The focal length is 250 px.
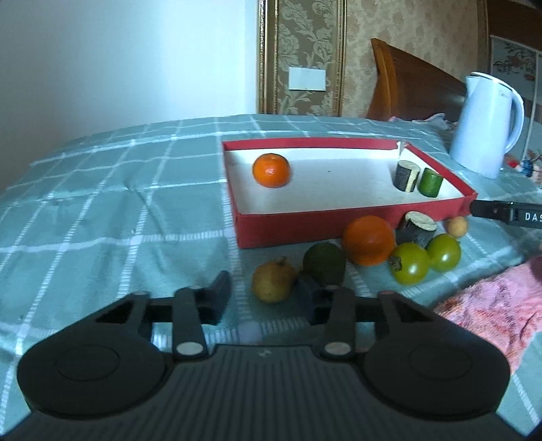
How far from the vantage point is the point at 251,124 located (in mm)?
561

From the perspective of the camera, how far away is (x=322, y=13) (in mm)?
742

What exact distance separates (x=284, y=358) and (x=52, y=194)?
1.318ft

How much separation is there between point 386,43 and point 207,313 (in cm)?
140.8

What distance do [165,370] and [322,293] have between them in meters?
0.074

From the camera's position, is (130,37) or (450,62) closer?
(130,37)

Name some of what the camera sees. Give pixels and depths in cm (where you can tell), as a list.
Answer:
- small tan fruit (457,227): 21.6 cm
- dark cut cylinder (405,176): 29.7 cm
- dark avocado (324,263): 16.4 cm
- mandarin (271,170): 28.2 cm
- pink towel (491,305)
- small yellow pear (273,282): 15.6 cm

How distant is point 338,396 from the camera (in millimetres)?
42

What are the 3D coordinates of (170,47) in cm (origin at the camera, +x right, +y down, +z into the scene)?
(-31.7, -57.2, 68.4)

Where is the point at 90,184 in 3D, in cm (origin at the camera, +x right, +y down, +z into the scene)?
(-25.7, -4.4, 31.0)

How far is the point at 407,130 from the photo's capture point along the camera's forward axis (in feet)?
2.164

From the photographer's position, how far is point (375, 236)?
7.04 inches

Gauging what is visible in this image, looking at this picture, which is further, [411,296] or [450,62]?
[450,62]

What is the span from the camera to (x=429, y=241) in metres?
0.193

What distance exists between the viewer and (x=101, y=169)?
1.166 feet

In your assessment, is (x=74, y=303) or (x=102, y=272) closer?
(x=74, y=303)

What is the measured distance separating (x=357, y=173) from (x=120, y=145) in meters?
0.456

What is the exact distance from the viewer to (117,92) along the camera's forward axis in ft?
2.253
